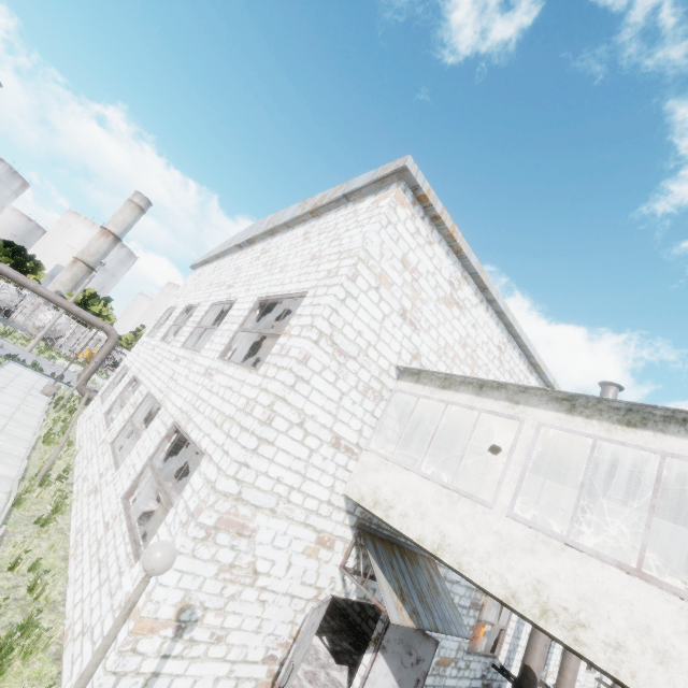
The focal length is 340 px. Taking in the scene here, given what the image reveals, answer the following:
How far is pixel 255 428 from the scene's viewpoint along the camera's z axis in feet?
19.7

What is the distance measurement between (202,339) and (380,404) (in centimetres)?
1833

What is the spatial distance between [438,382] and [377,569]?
3931 millimetres

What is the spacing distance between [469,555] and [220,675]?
15.8 ft

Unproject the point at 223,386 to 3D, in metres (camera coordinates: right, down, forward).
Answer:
(-2.80, 0.98, 7.96)

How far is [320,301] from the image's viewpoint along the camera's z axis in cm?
705

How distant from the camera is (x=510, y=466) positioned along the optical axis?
17.6ft

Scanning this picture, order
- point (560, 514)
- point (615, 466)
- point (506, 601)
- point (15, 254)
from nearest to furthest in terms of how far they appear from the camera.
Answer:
point (506, 601)
point (615, 466)
point (560, 514)
point (15, 254)

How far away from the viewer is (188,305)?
16.7m

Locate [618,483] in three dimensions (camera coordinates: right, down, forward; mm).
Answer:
(5717, 2898, 7160)

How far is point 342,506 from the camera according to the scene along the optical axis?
7.31m

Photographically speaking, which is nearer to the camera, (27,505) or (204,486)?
(204,486)

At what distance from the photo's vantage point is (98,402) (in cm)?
1802

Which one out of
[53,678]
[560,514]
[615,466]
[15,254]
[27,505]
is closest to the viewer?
[53,678]

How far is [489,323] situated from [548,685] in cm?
1678

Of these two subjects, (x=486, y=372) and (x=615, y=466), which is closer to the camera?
(x=615, y=466)

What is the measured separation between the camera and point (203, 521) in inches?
219

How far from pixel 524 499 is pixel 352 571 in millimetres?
8042

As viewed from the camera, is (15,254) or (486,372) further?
(15,254)

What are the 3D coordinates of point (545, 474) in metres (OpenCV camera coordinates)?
(4.76, 3.08, 8.12)

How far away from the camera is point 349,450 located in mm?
7340

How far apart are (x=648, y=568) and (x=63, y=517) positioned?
28.8 m

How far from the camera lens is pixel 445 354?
912cm
